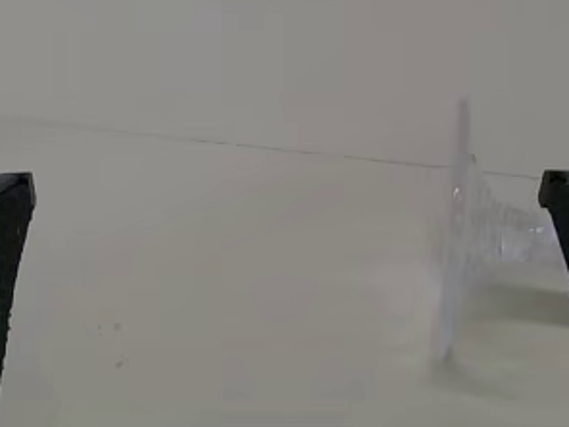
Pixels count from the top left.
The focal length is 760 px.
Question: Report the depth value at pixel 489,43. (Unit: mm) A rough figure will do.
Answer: It's about 354 mm away.

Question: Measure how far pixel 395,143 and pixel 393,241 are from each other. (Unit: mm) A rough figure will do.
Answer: Looks like 55 mm.

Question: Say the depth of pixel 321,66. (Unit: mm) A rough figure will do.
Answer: The camera is 339 mm from pixel 321,66.

